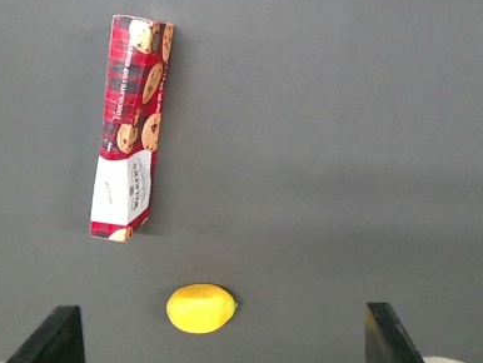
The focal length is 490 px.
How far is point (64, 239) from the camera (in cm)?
58.8
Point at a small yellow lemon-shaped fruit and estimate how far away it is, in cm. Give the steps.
Location: (198, 307)
Edges: (167, 309), (234, 309)
Size in pixels = 234 − 167 = 67 px
Actual size ≈ 8.1 cm
Distance from the camera = focal length × actual size / size in pixels = 490 × 8.1 / 67 = 59.2 cm
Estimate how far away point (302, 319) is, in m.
0.620
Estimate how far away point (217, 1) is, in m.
0.537
